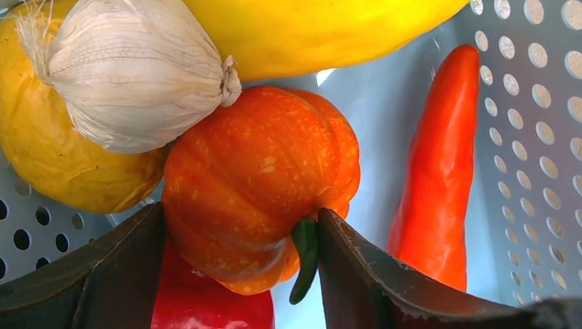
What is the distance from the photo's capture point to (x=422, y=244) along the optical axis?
0.187 metres

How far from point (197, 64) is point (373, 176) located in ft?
0.424

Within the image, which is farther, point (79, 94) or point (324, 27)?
point (324, 27)

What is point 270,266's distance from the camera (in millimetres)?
135

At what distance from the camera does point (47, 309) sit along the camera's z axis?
6.1 centimetres

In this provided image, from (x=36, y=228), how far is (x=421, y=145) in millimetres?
162

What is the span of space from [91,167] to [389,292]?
11.0 cm

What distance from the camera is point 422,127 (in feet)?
0.554

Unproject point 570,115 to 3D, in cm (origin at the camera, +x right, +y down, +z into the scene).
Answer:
(8.8, -1.6, 13.0)

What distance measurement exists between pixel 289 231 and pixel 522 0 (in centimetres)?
10.5

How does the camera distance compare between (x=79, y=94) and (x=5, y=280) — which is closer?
(x=79, y=94)

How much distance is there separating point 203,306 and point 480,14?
0.510 ft

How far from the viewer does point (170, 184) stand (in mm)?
128

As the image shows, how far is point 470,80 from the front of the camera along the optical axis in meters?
0.156

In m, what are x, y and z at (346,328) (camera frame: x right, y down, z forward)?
(0.013, 0.039, 0.097)

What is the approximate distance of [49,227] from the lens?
160 millimetres

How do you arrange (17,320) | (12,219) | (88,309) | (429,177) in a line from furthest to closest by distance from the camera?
(429,177), (12,219), (88,309), (17,320)

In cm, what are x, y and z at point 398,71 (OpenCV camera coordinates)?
(4.8, -4.2, 18.2)

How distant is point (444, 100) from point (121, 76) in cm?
12.4

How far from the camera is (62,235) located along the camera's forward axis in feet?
0.548

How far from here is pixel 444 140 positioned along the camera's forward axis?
0.537ft

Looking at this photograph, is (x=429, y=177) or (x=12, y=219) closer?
(x=12, y=219)

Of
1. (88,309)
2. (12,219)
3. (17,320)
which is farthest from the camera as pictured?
(12,219)
